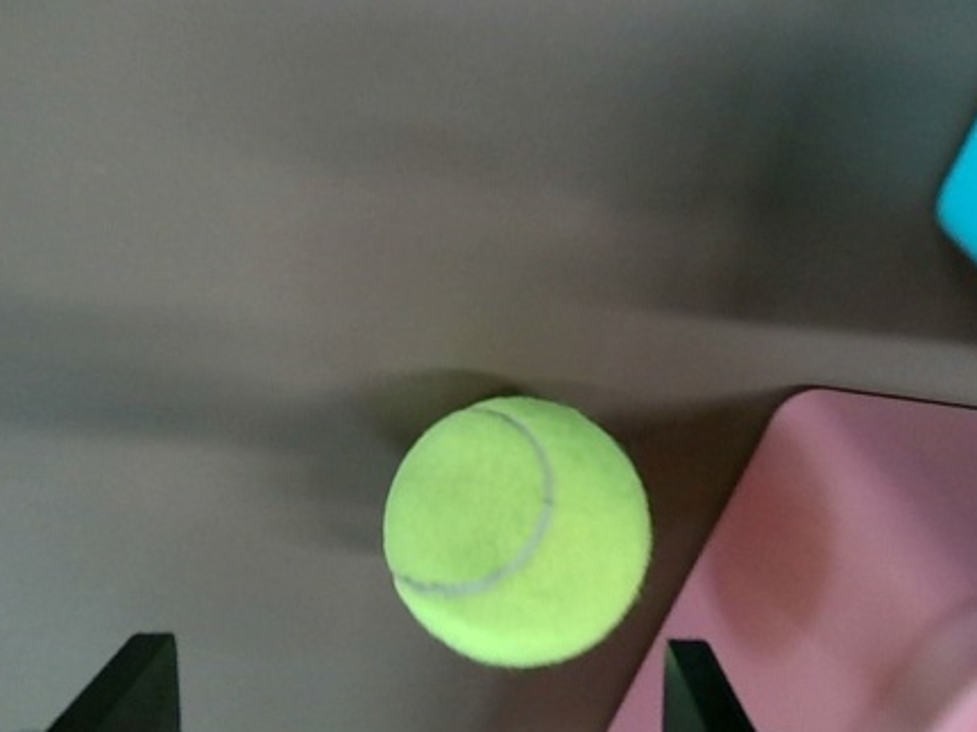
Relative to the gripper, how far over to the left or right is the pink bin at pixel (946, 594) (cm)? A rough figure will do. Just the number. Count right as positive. 11
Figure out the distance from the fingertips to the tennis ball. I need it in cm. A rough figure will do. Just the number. 4
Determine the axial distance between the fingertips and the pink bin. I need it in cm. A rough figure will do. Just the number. 2
